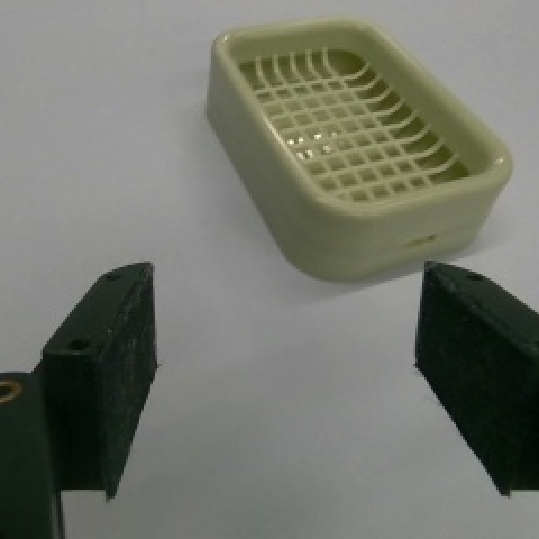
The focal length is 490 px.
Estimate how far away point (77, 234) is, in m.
0.182
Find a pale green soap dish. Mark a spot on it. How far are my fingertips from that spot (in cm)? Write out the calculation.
Where the fingertips would meet: at (277, 302), depth ~ 11.4 cm
Pale green soap dish: at (373, 165), depth ~ 19.1 cm
Ahead = object depth - fingertip depth = 19.1 - 11.4 = 7.7 cm
Right of the fingertips ~ 4.4 cm
Down from the fingertips ~ -4.9 cm
Distance = sqrt(ahead**2 + right**2 + down**2) = sqrt(7.7**2 + 4.4**2 + (-4.9)**2) = 10.1 cm
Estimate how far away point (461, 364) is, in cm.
8.5
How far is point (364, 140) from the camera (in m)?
0.203
